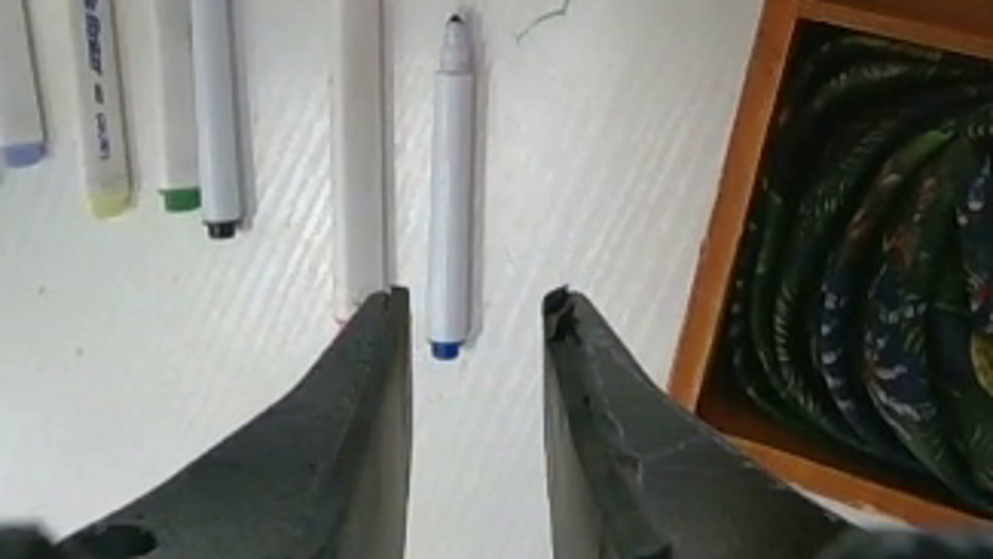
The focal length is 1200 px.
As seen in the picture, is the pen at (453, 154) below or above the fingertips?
Above.
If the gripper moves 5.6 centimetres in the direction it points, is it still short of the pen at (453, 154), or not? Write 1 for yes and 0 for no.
1
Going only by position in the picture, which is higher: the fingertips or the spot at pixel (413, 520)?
The fingertips.
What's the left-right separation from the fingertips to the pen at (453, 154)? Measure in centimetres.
0.7 centimetres left.
